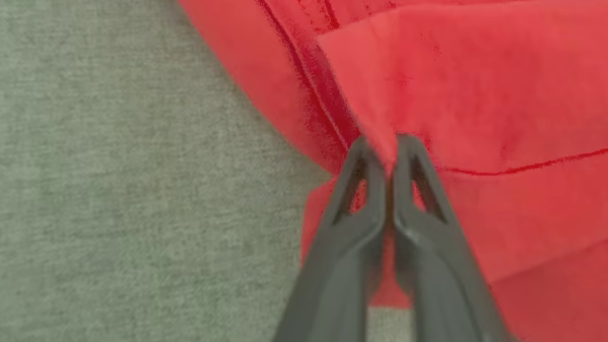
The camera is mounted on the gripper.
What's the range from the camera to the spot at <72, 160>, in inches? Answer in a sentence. Relative to the camera, the spot at <72, 160> sits at a depth of 4.7 in.
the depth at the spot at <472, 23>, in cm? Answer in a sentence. Looking through the camera, the spot at <472, 23> is about 12.1 cm away.
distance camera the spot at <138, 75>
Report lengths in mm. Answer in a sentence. Measured from the camera, the spot at <138, 75> is 127 mm away.
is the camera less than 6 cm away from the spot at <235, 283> no
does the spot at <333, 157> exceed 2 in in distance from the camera yes
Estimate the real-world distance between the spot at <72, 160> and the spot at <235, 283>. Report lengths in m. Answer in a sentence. Going straight from the spot at <72, 160> to the spot at <235, 283> covers 0.047 m.
